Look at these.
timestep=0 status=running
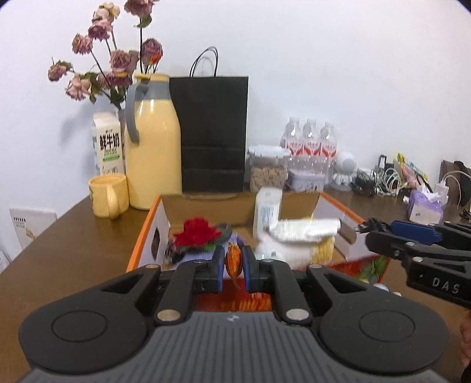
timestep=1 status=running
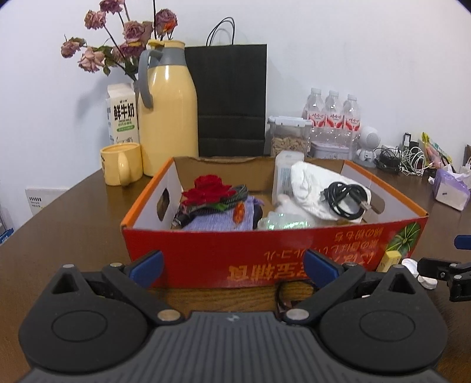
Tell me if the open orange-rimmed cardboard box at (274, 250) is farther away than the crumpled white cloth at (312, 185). No.
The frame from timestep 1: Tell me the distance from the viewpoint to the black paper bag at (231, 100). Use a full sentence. The black paper bag at (231, 100) lies at roughly 535mm from the camera.
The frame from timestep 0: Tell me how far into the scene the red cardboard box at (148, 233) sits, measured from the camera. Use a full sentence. The distance from the camera to the red cardboard box at (148, 233) comes out to 270mm.
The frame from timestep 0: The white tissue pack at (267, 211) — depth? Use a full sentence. The range from the camera to the white tissue pack at (267, 211) is 357mm.
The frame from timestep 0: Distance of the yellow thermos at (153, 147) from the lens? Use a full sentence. From the lens, the yellow thermos at (153, 147) is about 446mm away.
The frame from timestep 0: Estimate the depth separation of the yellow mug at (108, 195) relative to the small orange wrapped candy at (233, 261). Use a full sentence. The yellow mug at (108, 195) is farther from the camera than the small orange wrapped candy at (233, 261) by 268mm.
